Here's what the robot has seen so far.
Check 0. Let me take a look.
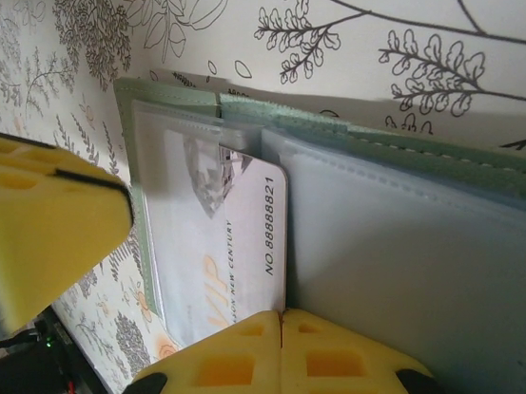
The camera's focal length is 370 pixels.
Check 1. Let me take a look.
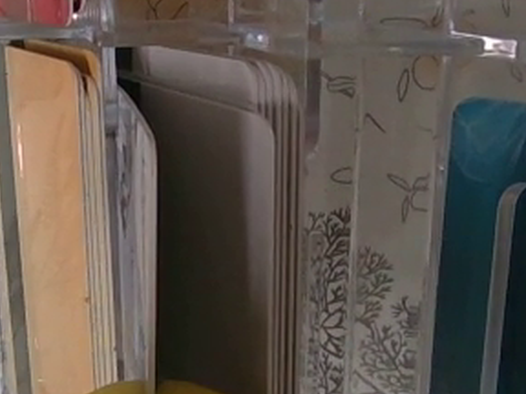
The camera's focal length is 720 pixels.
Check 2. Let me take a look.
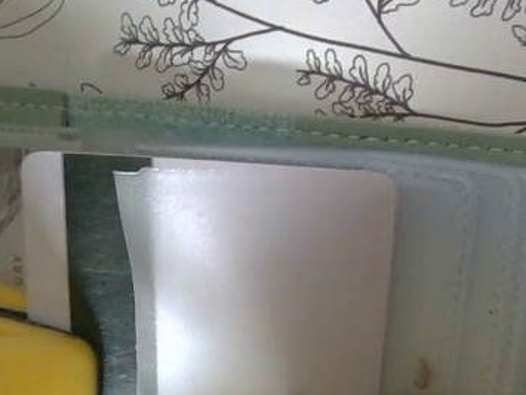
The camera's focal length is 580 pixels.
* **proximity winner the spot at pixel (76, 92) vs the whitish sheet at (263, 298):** the whitish sheet at (263, 298)
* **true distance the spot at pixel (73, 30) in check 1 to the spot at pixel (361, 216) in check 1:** 3.9 inches
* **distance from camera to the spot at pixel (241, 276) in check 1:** 3.2 inches
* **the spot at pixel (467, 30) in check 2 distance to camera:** 3.2 inches
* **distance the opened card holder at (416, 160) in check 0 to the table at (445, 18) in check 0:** 0.9 inches
